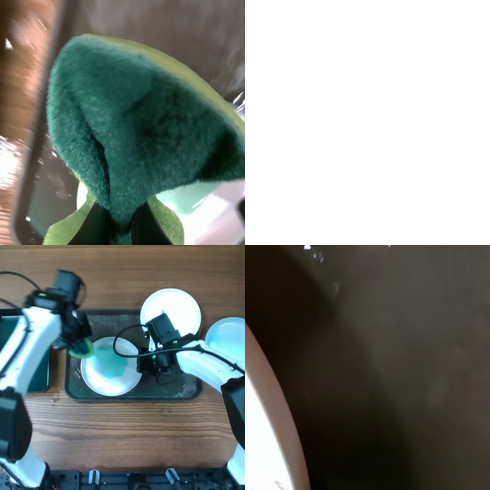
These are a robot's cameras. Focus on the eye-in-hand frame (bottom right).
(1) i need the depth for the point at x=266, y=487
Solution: 10 cm.
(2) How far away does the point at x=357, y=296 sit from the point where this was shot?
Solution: 8 cm.
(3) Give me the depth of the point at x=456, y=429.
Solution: 8 cm.
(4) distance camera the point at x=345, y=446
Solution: 9 cm.
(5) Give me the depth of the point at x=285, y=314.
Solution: 8 cm.
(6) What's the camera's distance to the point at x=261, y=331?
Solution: 9 cm.
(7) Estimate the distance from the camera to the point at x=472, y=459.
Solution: 8 cm.
